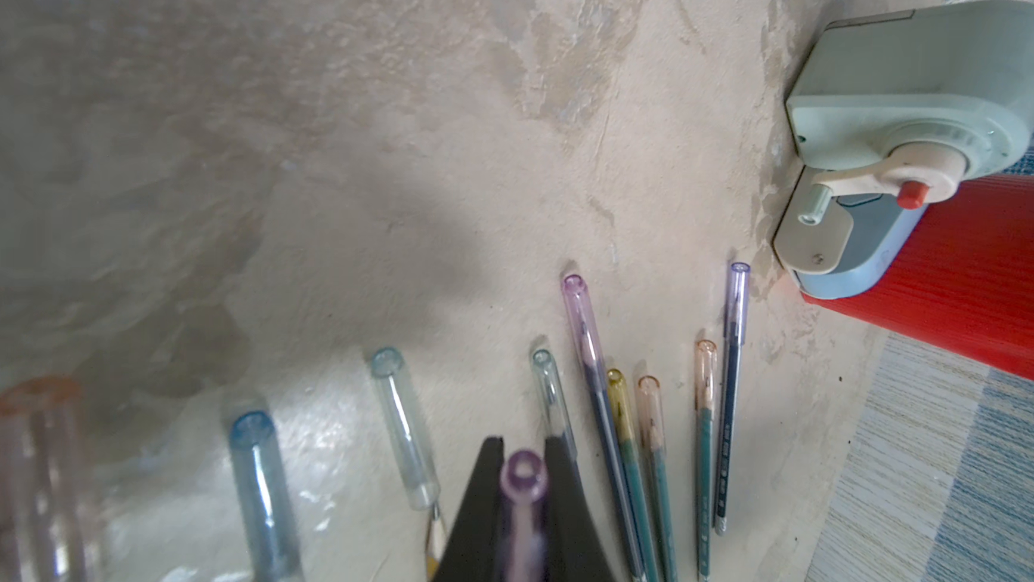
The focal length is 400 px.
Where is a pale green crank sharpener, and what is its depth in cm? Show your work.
Position in the image: (920, 95)
Edges: (824, 31), (957, 185)
Apparent size = √((957 − 824)² + (185 − 31)²) = 203 px
Actual size ≈ 9.4 cm
Distance = focal length × actual size / apparent size = 400 × 9.4 / 203 = 18.5 cm
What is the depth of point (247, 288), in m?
0.085
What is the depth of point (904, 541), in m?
0.548
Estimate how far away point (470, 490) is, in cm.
7.3
